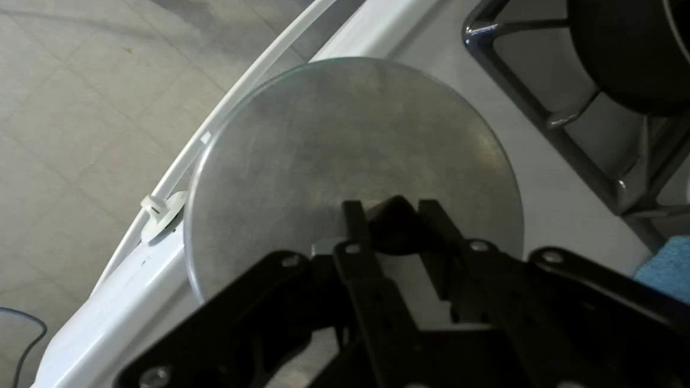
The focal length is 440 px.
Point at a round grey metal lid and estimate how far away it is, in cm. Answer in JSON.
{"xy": [352, 130], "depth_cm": 18.0}
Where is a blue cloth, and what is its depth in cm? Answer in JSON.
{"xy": [665, 272], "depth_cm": 39.3}
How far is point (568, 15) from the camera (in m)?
0.341
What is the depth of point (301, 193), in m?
0.174
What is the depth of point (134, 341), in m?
0.315
